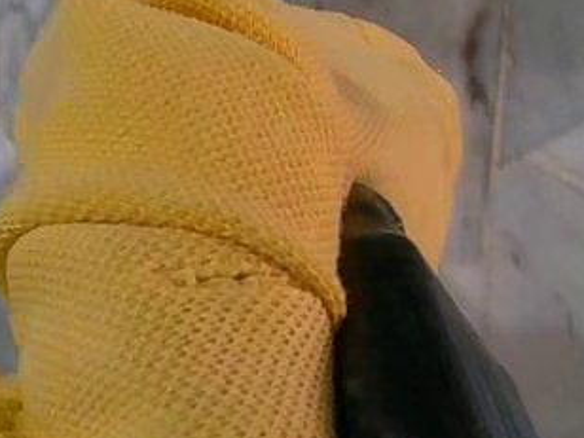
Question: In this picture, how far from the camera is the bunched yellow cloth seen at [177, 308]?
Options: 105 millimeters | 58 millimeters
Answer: 58 millimeters

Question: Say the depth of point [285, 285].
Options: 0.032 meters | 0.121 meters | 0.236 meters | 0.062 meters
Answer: 0.062 meters

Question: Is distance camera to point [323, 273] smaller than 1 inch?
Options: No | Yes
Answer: No

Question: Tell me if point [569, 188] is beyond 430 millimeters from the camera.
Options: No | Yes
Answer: Yes

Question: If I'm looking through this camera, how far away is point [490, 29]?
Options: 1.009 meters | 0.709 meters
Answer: 0.709 meters

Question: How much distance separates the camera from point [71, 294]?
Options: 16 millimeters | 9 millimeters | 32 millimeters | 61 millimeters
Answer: 61 millimeters

